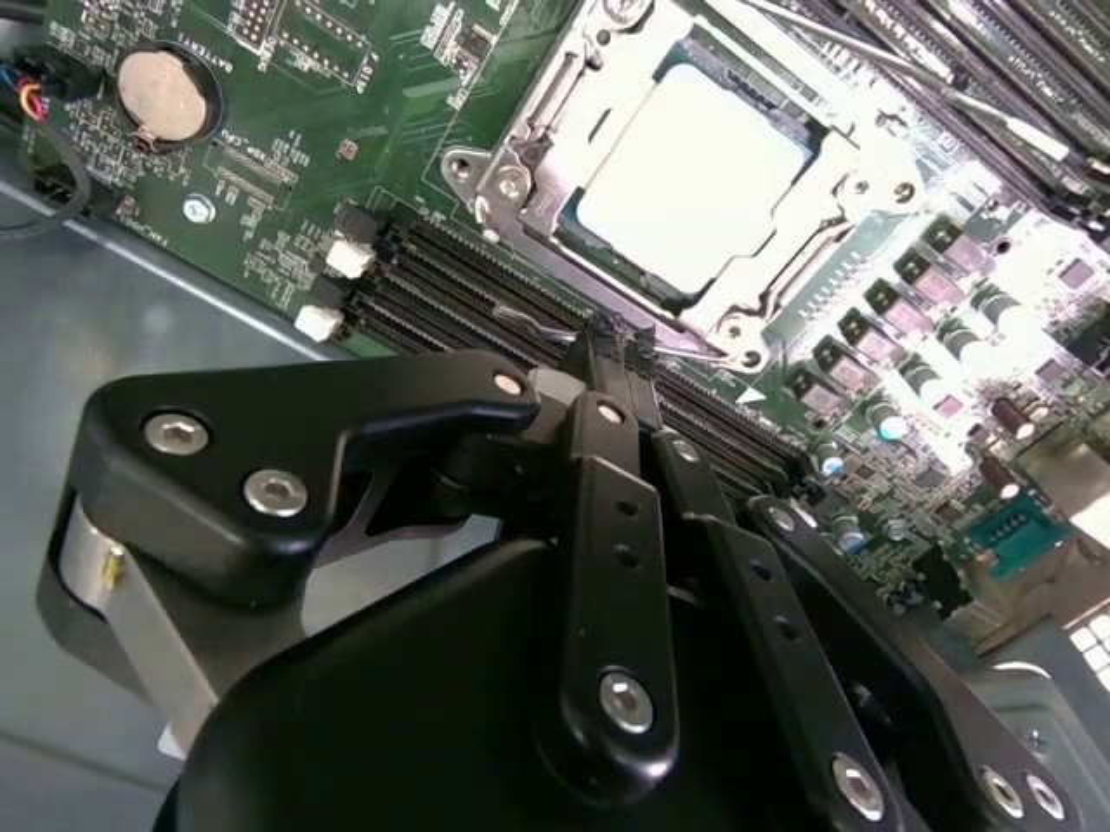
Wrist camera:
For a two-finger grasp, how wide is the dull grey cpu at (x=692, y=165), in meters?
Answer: Best guess: 0.043 meters.
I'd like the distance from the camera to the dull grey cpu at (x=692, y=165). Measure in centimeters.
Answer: Looks like 15.9 centimeters.
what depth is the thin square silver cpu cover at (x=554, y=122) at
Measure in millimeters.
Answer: I'd say 157 millimeters.
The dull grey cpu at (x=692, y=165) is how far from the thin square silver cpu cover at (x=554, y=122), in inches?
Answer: Looks like 1.3 inches.
